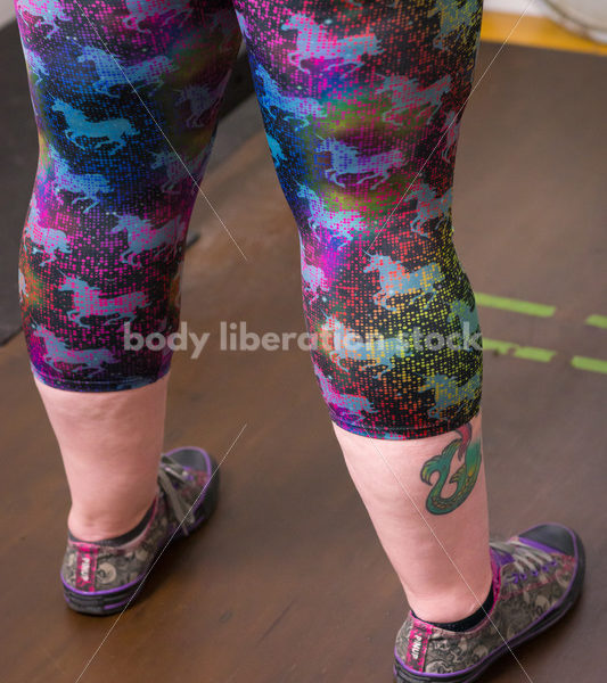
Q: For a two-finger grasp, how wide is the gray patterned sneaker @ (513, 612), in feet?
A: 0.3
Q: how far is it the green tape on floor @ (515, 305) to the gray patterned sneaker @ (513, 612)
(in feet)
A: 2.0
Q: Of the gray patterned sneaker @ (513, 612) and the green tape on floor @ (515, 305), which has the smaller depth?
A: gray patterned sneaker
